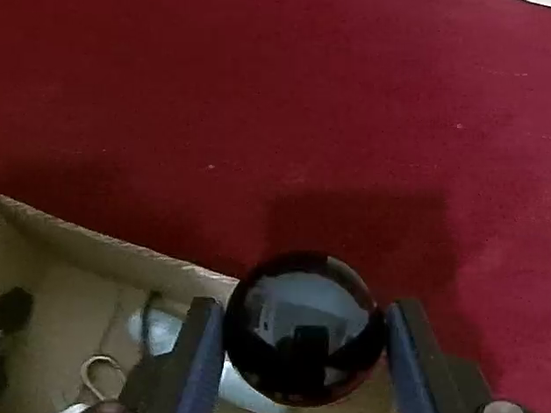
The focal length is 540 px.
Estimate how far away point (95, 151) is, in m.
0.321
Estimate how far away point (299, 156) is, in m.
0.308
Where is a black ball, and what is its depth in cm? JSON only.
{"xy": [304, 326], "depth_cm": 11.1}
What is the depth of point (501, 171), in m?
0.292
